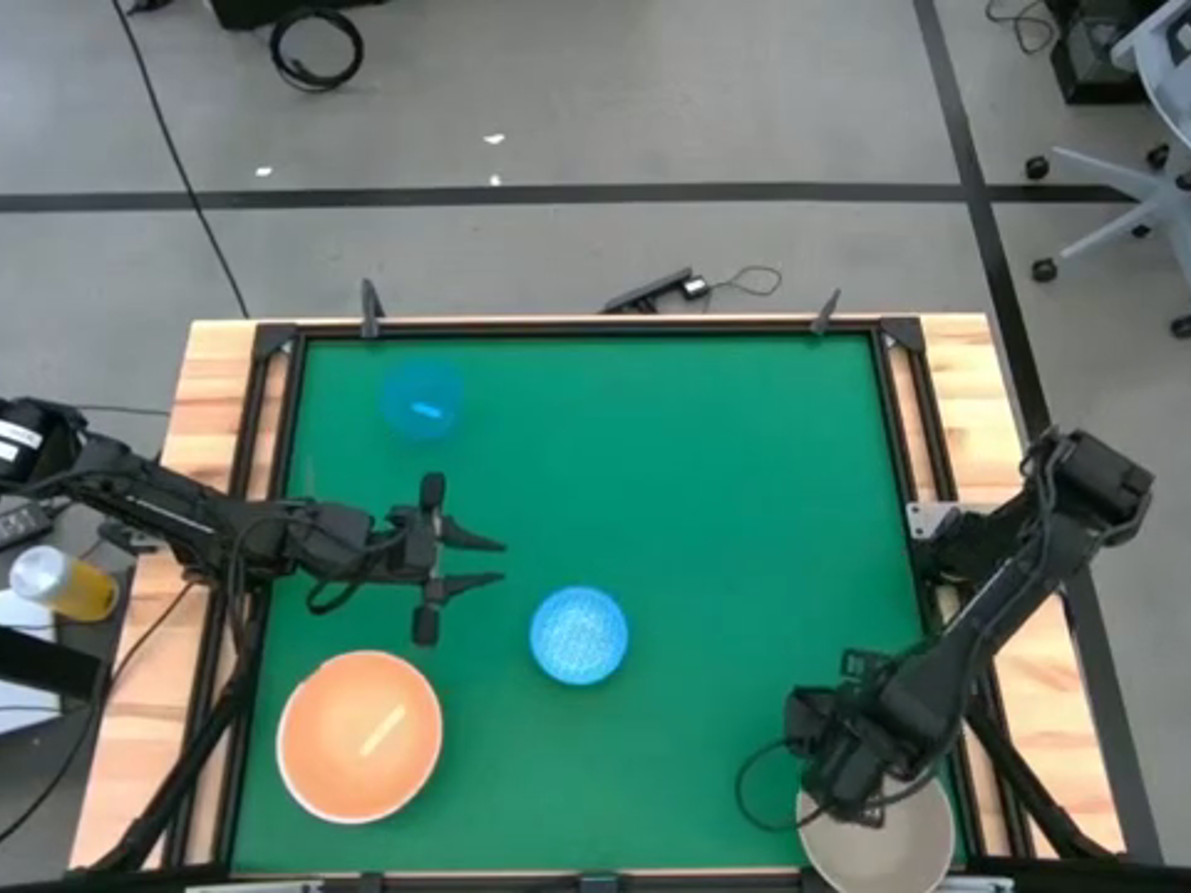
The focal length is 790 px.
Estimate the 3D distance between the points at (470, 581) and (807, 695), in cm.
38.1
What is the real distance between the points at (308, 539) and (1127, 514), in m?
0.727
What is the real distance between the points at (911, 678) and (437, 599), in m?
0.467
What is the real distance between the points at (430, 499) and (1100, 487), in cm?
63.3
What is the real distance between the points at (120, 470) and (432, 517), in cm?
30.8
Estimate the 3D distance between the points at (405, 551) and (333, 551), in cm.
7.2
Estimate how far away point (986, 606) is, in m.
0.654
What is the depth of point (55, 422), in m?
0.735
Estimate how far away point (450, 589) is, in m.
0.842
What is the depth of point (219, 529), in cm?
78.2
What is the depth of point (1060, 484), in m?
0.676
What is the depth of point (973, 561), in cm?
88.4
